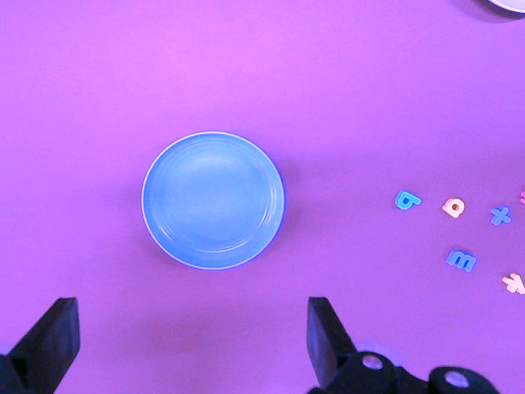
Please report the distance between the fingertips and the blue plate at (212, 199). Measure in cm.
39.4
